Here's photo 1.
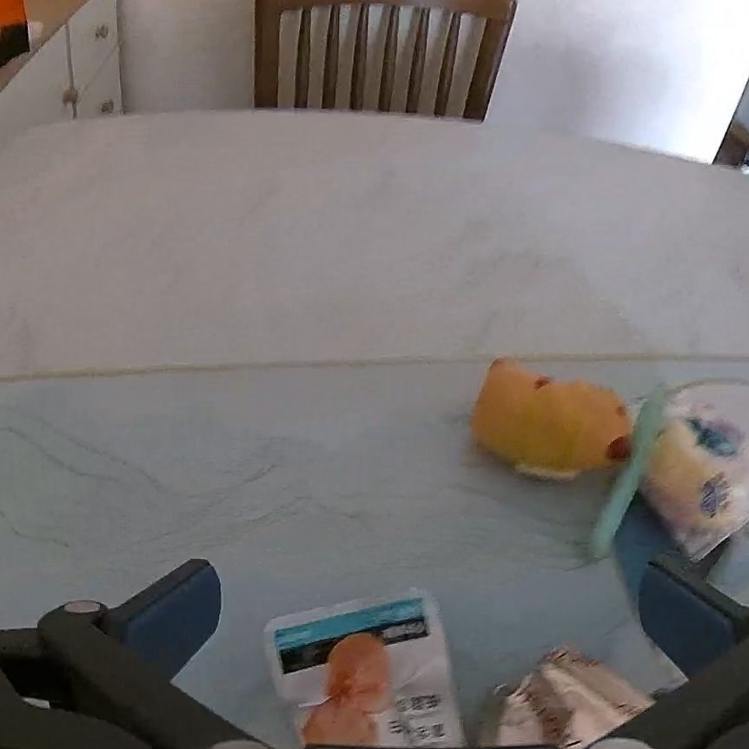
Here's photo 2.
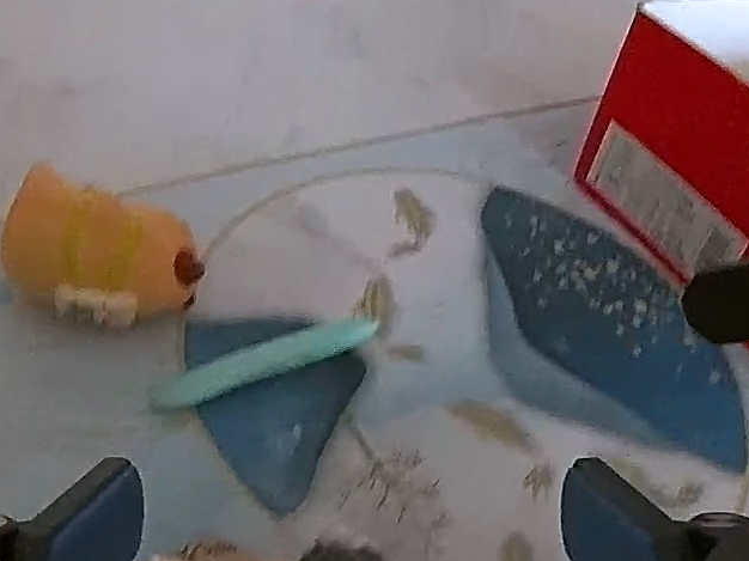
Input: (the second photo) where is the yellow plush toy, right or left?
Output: left
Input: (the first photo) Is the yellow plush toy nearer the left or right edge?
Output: right
